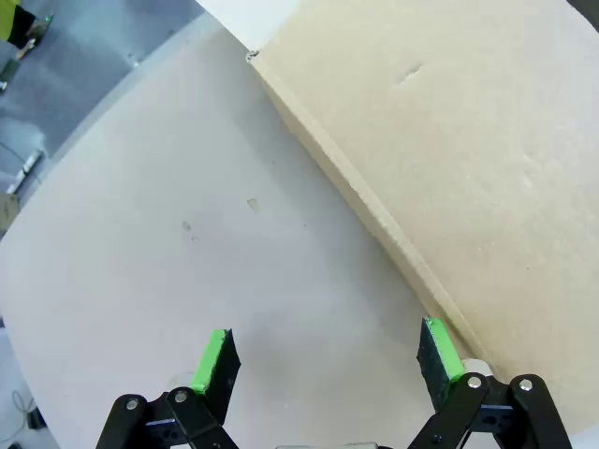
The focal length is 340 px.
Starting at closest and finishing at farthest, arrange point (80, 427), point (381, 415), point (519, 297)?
point (519, 297) → point (381, 415) → point (80, 427)

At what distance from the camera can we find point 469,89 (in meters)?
0.132

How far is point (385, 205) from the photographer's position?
0.139 meters

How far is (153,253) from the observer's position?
0.880 feet

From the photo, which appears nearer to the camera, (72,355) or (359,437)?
(359,437)

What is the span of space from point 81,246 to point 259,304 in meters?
0.193

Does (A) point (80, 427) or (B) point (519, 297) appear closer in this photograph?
(B) point (519, 297)

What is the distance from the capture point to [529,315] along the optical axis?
12.0cm

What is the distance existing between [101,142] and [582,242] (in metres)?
0.389

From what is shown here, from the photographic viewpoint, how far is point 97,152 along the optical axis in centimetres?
29.8

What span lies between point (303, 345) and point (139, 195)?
189 mm

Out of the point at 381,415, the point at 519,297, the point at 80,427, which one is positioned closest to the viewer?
the point at 519,297

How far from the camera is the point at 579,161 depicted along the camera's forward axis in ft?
0.381

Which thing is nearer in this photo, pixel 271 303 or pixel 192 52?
pixel 271 303

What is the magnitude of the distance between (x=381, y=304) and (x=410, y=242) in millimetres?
105

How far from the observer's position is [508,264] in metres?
0.124

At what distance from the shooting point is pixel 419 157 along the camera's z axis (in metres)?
0.136

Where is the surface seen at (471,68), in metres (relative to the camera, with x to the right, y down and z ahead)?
(0.080, -0.075, 0.132)

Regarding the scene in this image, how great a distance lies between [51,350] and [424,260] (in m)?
0.371

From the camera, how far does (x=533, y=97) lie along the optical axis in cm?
12.4

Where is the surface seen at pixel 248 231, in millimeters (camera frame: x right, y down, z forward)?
(-39, 1, 254)

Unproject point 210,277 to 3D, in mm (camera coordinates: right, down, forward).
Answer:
(-70, 37, 255)

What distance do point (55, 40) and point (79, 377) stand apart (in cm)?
202.4
